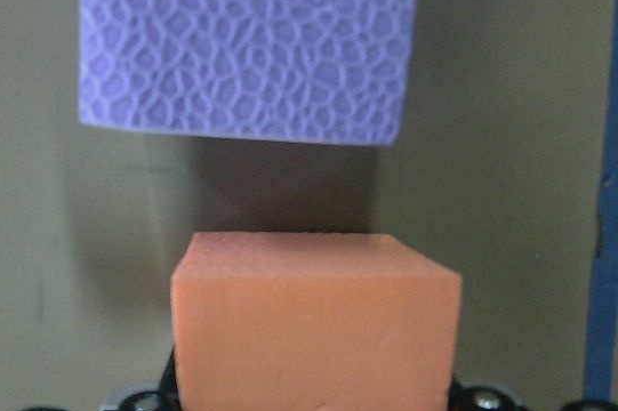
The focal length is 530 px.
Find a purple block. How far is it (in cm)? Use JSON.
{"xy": [235, 43], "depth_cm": 9.5}
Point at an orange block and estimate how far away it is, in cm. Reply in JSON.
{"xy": [316, 337], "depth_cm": 10.6}
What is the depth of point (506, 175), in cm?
16.9
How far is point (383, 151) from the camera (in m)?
0.165
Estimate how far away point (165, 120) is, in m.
0.097
